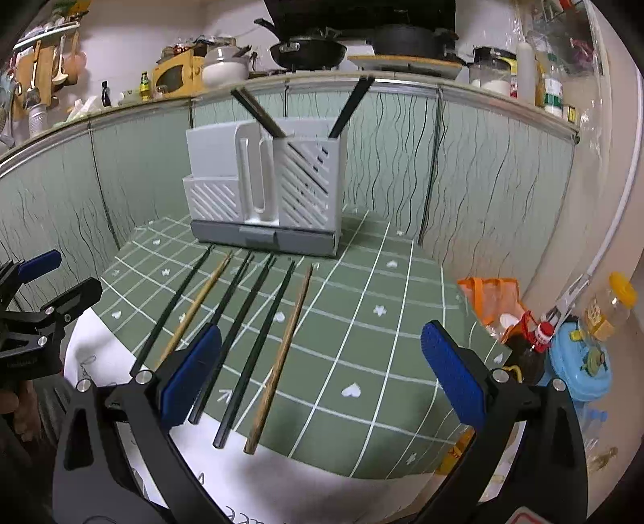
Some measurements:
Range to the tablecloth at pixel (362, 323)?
The tablecloth at pixel (362, 323) sits about 0.249 m away.

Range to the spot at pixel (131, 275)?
The spot at pixel (131, 275) sits about 0.299 m away.

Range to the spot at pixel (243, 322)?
The spot at pixel (243, 322) sits about 0.245 m away.

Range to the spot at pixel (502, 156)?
The spot at pixel (502, 156) sits about 0.477 m away.

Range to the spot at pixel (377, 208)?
The spot at pixel (377, 208) sits about 0.721 m away.

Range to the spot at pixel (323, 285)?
The spot at pixel (323, 285) sits about 0.297 m away.

